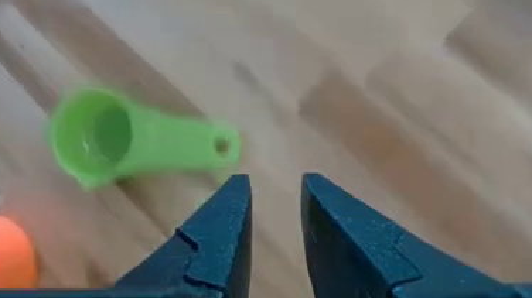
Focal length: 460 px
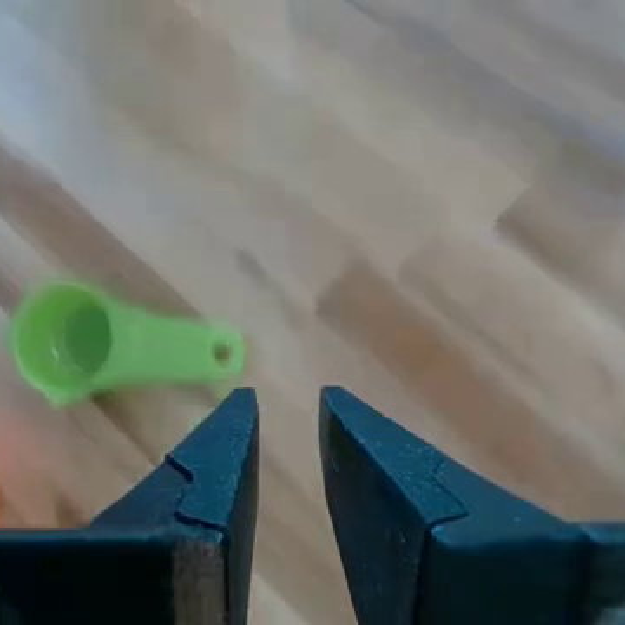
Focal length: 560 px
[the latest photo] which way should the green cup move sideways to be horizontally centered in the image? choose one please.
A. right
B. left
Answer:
A
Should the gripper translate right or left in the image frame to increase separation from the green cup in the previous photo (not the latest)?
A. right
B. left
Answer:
A
